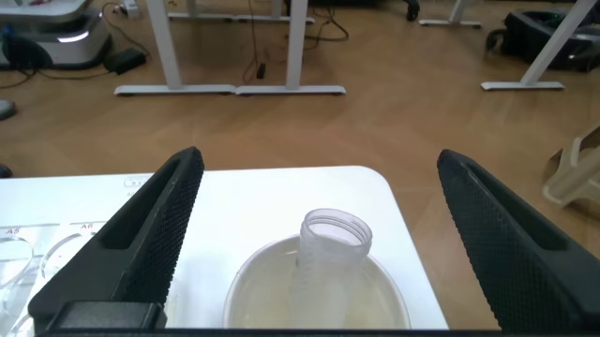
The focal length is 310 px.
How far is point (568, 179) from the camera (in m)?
1.183
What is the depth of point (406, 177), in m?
1.294
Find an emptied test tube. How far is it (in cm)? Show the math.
Position in the image: (336, 235)
Edge pixels: (296, 266), (356, 276)
Size in pixels = √((356 - 296)² + (276 - 266)²) = 61 px
Physical size ≈ 2.9 cm
Distance from the camera = focal length · physical size / size in pixels = 310 · 2.9 / 61 = 14.7 cm
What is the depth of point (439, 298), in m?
0.952
